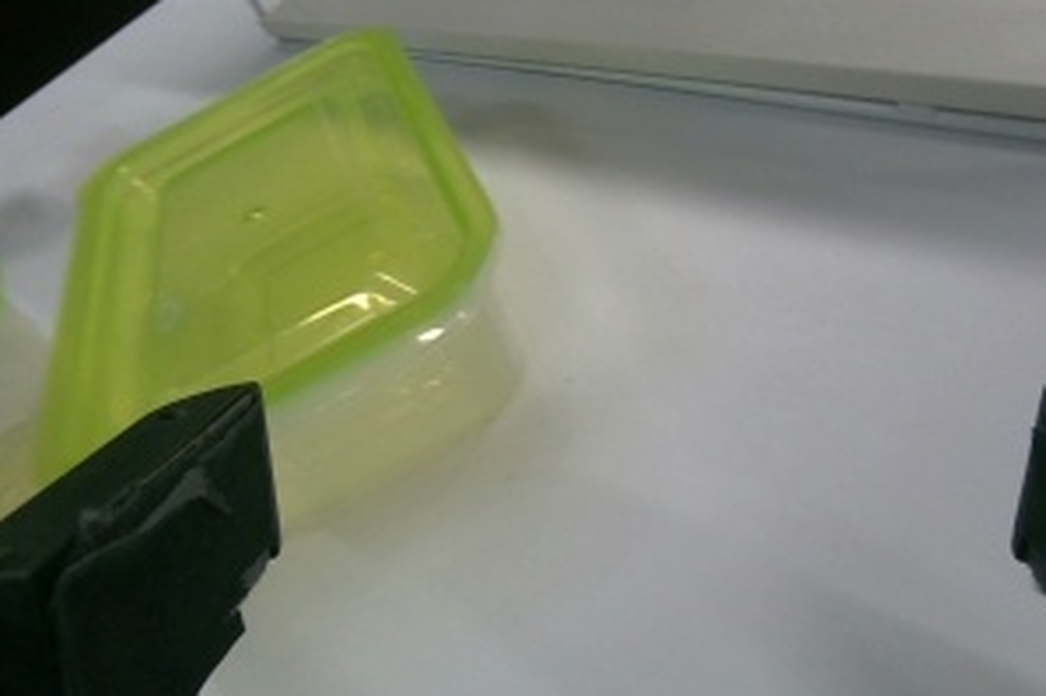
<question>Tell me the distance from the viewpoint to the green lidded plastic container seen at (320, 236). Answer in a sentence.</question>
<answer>I'd say 0.250m.</answer>
